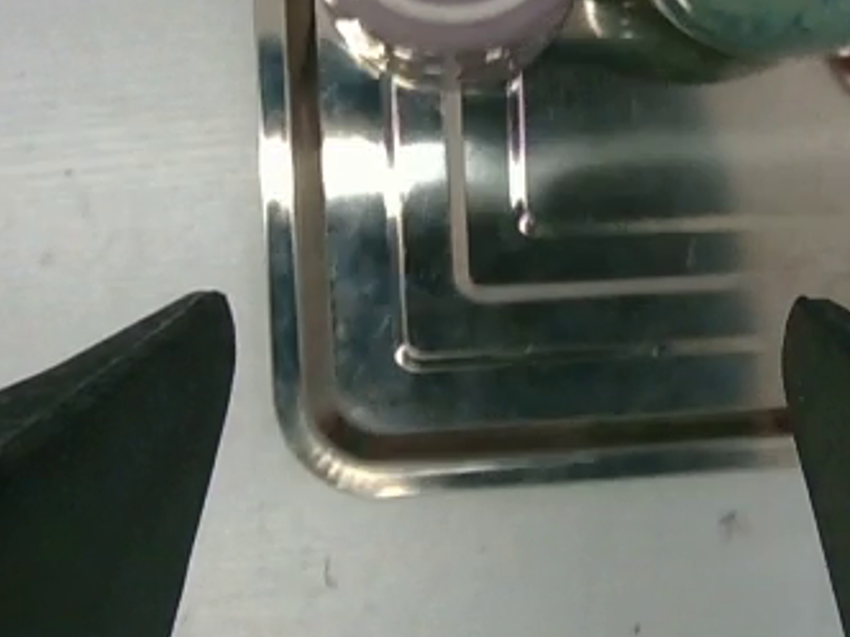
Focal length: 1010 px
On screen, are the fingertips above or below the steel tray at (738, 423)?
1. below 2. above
2
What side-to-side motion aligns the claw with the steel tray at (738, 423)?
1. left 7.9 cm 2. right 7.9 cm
2
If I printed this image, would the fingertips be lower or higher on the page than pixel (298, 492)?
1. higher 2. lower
1
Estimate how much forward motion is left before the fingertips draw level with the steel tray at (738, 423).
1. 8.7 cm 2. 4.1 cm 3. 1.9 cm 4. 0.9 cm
1
